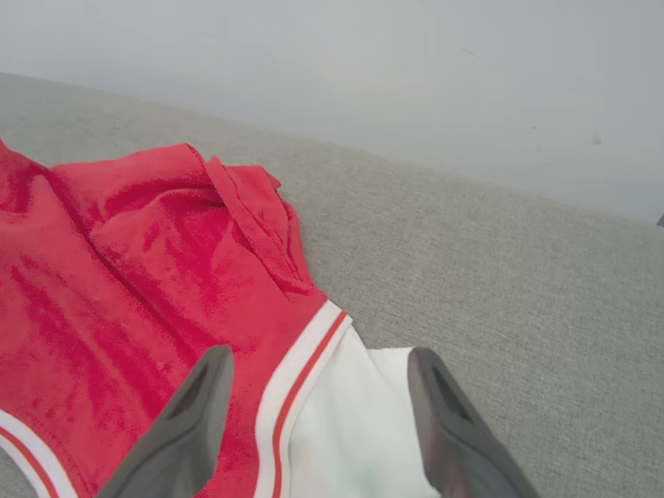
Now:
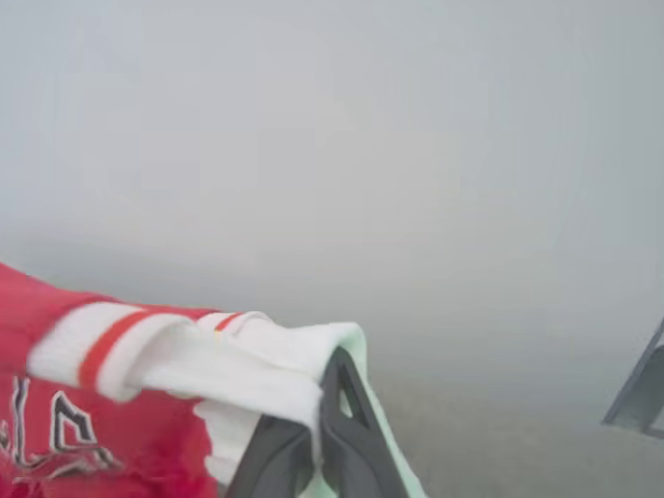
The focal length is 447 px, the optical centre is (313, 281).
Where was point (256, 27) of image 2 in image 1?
out of view
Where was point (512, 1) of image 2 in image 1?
out of view
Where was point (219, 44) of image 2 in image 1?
out of view
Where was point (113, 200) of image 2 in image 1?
[190, 7]
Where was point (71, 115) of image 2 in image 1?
out of view
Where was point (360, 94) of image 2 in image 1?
out of view
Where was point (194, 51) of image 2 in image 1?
out of view
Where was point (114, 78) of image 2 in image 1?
out of view
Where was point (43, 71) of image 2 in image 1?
out of view
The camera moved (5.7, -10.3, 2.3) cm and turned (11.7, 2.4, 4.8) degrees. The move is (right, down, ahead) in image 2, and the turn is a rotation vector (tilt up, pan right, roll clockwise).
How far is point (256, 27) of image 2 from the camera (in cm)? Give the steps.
In image 1: out of view, so can't triangulate
Depth by eye ≈ 38.2 cm
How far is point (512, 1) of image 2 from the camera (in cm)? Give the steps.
In image 1: out of view, so can't triangulate
Depth by eye ≈ 31.7 cm
